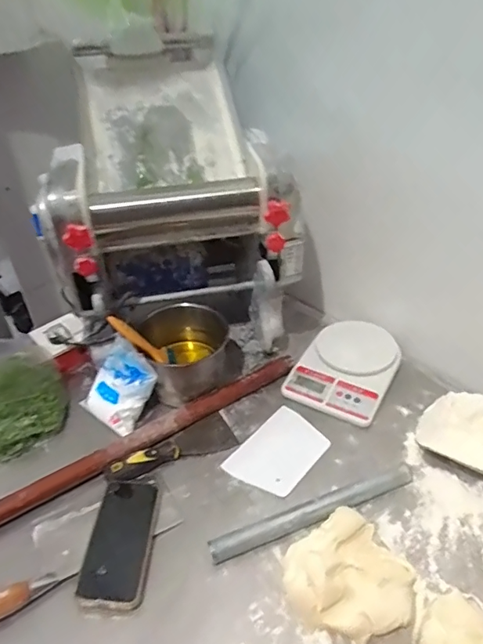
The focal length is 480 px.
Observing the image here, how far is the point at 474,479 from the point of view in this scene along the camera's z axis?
68.3 centimetres

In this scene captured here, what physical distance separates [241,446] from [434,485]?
278 millimetres

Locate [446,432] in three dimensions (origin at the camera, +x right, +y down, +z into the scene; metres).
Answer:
(0.296, 0.159, 0.702)

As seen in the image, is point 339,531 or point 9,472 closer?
point 339,531

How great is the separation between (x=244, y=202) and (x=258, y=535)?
46.4 cm

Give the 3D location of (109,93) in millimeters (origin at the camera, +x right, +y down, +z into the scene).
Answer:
(-217, -374, 782)

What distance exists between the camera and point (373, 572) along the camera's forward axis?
1.776 feet

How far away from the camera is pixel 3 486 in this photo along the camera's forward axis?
2.248 feet

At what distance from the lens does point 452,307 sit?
92.3cm

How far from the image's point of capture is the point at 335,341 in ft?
2.832

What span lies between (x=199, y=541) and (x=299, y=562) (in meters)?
0.137

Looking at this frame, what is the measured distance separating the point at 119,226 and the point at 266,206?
0.692 feet

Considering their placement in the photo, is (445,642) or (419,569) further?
(419,569)

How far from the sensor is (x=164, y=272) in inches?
33.56

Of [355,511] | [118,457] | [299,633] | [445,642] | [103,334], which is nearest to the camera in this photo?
[445,642]

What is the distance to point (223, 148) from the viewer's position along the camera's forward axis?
0.767m

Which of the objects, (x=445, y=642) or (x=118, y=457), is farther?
(x=118, y=457)

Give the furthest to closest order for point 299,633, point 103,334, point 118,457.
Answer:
1. point 103,334
2. point 118,457
3. point 299,633

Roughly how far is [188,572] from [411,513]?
0.995ft

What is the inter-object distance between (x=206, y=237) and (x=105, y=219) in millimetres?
153

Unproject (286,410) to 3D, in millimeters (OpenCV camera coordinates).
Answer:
(74, 144, 784)

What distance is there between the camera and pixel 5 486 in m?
0.687

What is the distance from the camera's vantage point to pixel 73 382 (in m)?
0.856
